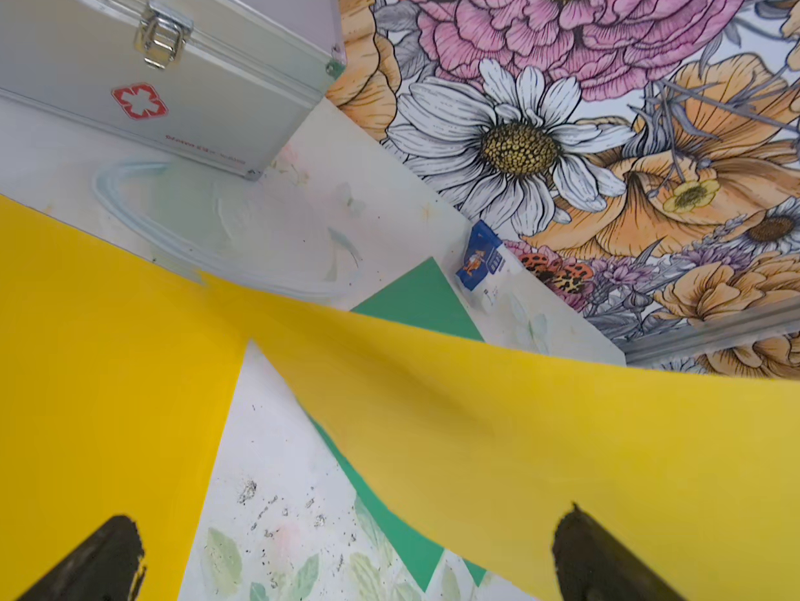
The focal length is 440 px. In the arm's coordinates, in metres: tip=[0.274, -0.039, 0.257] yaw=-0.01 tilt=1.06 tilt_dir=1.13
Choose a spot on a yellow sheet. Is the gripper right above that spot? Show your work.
Yellow sheet: at (20, 402)
Where the gripper would land: (118, 527)
Offset right in the image ≈ -0.069 m
Offset up in the image ≈ 0.066 m
Image right, in the arm's axes = (cos(yaw), sin(yaw)) = (cos(-0.01), sin(-0.01)) = (1.000, -0.010)
Image up, in the arm's axes = (-sin(yaw), cos(yaw)) = (0.010, 1.000)
Move = offset right * image right + offset up * image up = -0.069 * (1.000, -0.010) + 0.066 * (0.010, 1.000) = (-0.068, 0.067) m
Target = tip + move = (0.274, -0.039) + (-0.068, 0.067) = (0.206, 0.028) m
Length of the move = sqrt((-0.068)^2 + 0.067^2) = 0.095 m
Lined up (within 0.02 m)? 0.095 >= 0.02, so no
